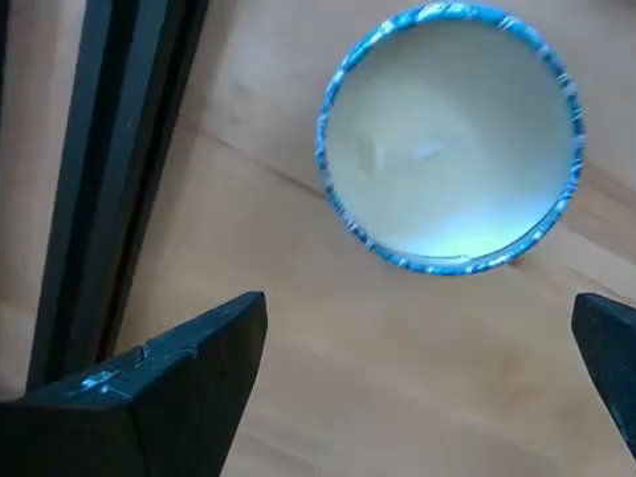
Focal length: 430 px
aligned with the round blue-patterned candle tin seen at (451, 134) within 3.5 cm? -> no
